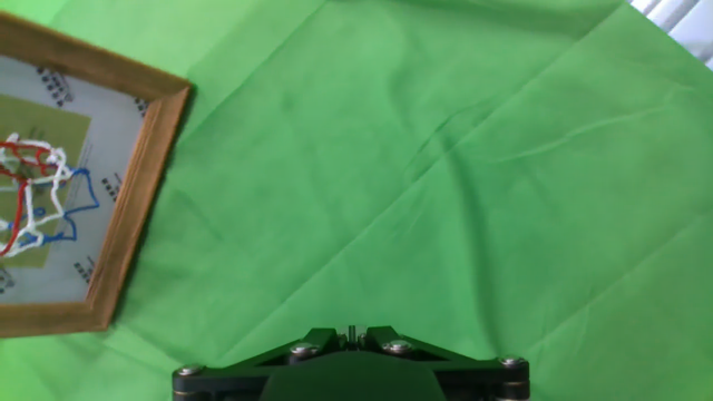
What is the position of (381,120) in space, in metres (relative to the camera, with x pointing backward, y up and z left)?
(-0.460, 0.069, -0.020)

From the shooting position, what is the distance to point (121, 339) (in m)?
0.51

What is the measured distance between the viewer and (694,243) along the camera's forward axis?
421 millimetres

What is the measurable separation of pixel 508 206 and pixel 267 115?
0.777ft

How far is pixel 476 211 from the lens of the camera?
0.45m

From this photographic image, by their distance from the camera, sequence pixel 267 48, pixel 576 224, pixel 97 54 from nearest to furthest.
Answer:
pixel 97 54, pixel 576 224, pixel 267 48

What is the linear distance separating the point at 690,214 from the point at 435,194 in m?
0.21

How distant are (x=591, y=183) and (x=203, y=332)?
38.6 centimetres

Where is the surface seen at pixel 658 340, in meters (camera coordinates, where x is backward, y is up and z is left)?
(-0.430, -0.123, -0.254)

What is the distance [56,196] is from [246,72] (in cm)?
19.7

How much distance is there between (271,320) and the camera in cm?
48.6

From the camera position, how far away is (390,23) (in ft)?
1.49

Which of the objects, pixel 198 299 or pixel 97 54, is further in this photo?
pixel 198 299

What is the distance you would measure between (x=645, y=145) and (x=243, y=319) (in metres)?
0.39

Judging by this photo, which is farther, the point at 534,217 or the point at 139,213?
the point at 139,213

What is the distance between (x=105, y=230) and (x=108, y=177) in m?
0.05

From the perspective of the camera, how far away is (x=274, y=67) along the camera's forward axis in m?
0.47

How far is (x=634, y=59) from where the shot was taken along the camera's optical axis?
16.67 inches

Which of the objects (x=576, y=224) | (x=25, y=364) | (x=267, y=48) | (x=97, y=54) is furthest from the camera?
(x=25, y=364)

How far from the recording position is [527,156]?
1.446ft

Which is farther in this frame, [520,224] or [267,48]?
[267,48]

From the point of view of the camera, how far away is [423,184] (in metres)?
0.46

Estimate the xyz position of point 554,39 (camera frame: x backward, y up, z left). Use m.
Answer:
(-0.433, 0.134, -0.166)
